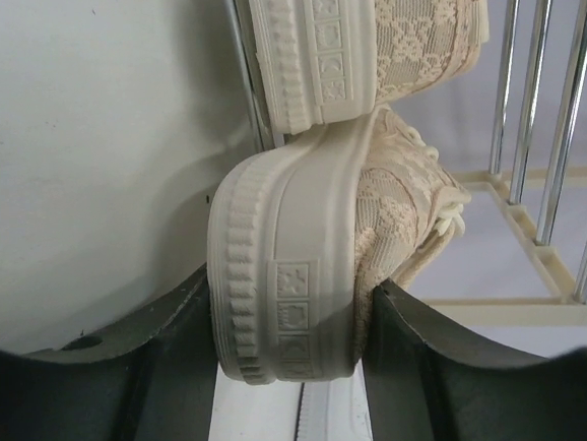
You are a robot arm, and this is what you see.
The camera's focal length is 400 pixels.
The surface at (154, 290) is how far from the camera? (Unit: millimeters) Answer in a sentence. In this image, the depth of the surface at (154, 290) is roughly 131 millimeters.
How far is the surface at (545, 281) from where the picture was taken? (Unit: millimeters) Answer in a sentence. The surface at (545, 281) is at a depth of 249 millimeters.
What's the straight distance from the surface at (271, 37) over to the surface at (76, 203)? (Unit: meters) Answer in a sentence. The straight-line distance between the surface at (271, 37) and the surface at (76, 203) is 0.087 meters.
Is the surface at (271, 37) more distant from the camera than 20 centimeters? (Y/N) N
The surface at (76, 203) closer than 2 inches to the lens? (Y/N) N
